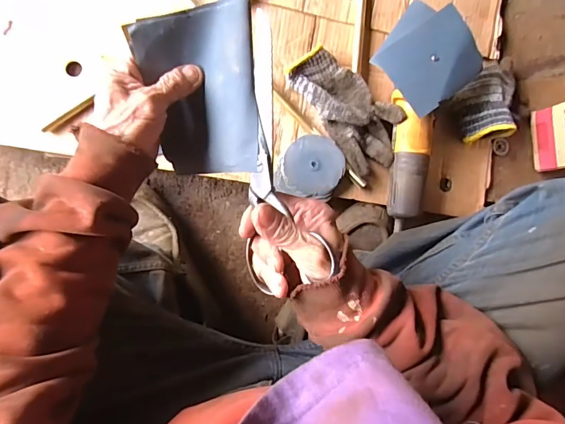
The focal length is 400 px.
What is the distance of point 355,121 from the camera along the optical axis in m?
0.62

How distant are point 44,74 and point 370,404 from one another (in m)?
0.66

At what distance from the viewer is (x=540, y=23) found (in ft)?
2.25

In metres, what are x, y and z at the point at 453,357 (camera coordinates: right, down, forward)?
(0.145, 0.121, 0.349)

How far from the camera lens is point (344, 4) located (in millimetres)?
643

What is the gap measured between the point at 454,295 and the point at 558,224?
0.12 m

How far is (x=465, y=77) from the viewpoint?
0.58m

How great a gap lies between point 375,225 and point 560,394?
0.39 m

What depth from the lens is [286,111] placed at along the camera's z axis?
646 mm

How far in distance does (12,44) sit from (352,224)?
0.60 metres

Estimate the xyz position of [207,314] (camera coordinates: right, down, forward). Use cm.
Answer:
(-11.1, 14.9, 60.8)

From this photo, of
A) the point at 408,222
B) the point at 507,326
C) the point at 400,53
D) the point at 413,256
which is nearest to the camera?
the point at 507,326

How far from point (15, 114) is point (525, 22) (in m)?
0.87

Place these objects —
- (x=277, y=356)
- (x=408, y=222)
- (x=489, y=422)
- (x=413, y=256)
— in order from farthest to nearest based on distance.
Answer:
(x=408, y=222) → (x=413, y=256) → (x=277, y=356) → (x=489, y=422)

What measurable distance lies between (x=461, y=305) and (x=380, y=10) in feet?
1.63

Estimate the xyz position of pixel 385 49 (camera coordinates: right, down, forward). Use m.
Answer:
(0.151, -0.241, 0.571)

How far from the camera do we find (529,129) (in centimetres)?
69.7

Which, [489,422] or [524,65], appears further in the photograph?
[524,65]

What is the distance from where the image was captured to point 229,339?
46.6cm

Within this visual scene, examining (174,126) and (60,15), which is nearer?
(174,126)

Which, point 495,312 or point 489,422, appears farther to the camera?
point 495,312

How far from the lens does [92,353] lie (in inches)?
12.47

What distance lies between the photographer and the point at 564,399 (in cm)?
65.0
